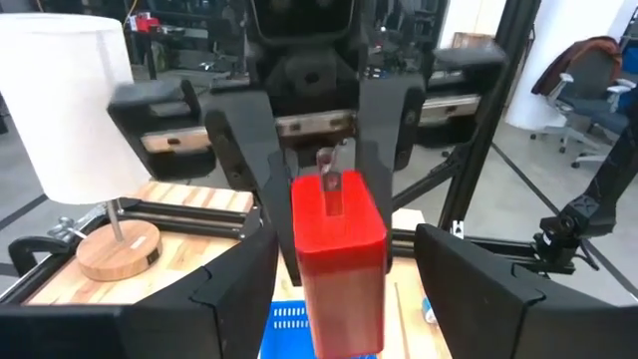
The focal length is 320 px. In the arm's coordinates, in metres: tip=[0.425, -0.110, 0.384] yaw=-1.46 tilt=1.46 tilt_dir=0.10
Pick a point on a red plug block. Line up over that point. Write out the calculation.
Red plug block: at (337, 222)
Spot straight below the gripper: (350, 239)
Gap right in the image ≈ -0.006 m
Gap up in the image ≈ -0.004 m
Image right, in the arm's axes = (cos(yaw), sin(yaw)) = (cos(-1.46), sin(-1.46)) = (0.111, -0.994)
Image up, in the arm's axes = (-sin(yaw), cos(yaw)) = (0.994, 0.111)
Move = gap right × image right + gap up × image up = -0.006 × (0.111, -0.994) + (-0.004) × (0.994, 0.111) = (-0.005, 0.006) m
Goal = tip + move = (0.425, -0.110) + (-0.005, 0.006) = (0.420, -0.104) m
Distance to move = √((-0.005)² + 0.006²) = 0.008 m
Lined up already (within 0.02 m)? 0.008 < 0.02, so yes
